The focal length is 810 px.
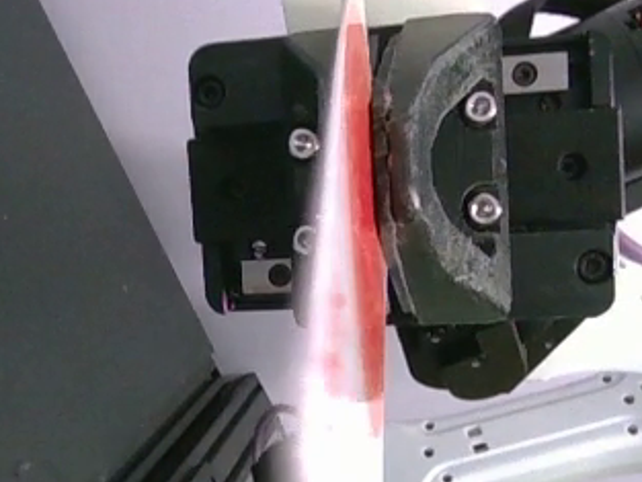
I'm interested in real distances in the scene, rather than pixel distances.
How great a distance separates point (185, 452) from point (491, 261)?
19.60 inches

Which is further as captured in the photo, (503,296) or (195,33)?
(195,33)

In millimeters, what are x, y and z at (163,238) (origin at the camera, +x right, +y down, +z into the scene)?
(-161, -2, 811)

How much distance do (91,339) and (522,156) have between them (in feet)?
1.410

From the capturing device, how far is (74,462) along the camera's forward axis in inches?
18.48

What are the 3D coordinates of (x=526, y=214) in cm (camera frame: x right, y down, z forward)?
(4.6, -0.6, 18.4)

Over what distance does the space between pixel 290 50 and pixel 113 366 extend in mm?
431

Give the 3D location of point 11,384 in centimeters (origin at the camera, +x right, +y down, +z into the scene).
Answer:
(-17.6, 8.2, 44.6)

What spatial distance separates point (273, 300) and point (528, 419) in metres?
0.308

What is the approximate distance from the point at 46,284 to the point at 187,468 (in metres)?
0.175

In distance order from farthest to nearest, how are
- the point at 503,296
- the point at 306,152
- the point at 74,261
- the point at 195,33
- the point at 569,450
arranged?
the point at 195,33 → the point at 74,261 → the point at 569,450 → the point at 306,152 → the point at 503,296

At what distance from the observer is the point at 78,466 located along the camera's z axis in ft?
1.551

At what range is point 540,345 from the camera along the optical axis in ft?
0.997

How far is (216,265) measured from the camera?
203mm

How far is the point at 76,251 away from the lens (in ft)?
1.914

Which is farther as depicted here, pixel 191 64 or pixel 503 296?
pixel 191 64

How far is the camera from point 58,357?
503 mm

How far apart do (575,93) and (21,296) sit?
1.295ft

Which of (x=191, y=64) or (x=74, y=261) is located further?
(x=74, y=261)

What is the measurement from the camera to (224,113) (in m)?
0.191

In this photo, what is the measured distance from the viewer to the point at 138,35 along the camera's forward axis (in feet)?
2.593

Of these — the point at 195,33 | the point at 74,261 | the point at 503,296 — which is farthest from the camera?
the point at 195,33

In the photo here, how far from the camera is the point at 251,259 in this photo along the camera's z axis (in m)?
0.202
